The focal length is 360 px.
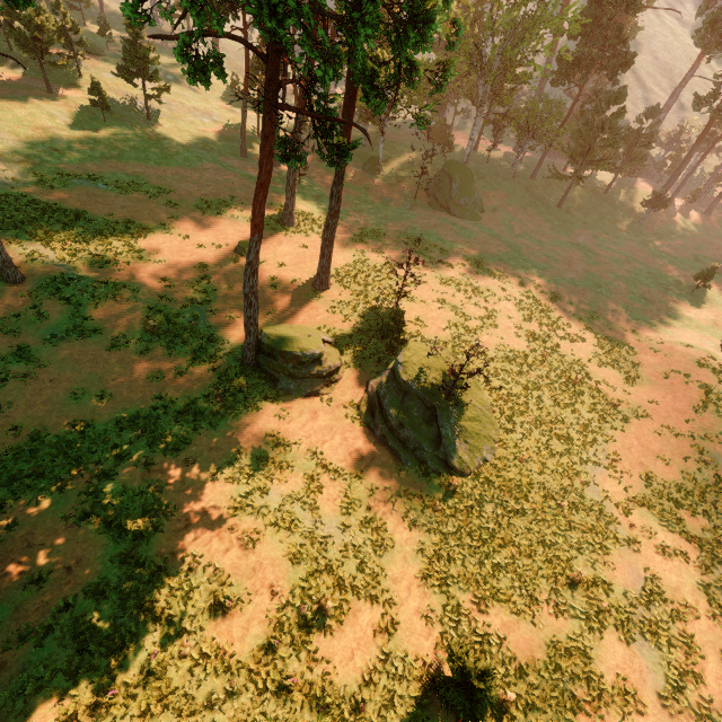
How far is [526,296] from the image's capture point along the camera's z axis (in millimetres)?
32844

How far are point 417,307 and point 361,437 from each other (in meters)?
13.3

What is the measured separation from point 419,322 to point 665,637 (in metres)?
20.3

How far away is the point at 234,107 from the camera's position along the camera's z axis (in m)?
52.4

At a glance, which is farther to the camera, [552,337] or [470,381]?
[552,337]

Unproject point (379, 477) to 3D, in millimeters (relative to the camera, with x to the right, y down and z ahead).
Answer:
(903, 5665, 17516)

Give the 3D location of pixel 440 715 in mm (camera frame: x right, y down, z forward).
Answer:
(2535, 11310, 11508)

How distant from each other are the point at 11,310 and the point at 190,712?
2055cm

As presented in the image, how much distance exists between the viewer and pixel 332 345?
23.2m

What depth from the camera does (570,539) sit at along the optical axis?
55.6ft

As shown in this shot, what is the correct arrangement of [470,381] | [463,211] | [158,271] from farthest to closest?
1. [463,211]
2. [158,271]
3. [470,381]

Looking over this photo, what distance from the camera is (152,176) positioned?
32594 mm

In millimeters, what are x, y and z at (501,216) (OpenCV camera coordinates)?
(18468, -19062, 47469)

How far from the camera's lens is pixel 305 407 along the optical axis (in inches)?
771

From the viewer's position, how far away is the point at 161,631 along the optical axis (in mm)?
11234

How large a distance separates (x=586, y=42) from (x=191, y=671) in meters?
62.2

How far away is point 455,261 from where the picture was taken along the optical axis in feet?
116

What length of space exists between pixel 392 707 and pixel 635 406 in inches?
918

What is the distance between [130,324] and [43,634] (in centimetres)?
1460

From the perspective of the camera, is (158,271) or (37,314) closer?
(37,314)

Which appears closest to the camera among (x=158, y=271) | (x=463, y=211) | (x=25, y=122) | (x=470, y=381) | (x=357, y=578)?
(x=357, y=578)

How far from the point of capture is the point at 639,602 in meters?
15.0

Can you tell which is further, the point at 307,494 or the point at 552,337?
the point at 552,337
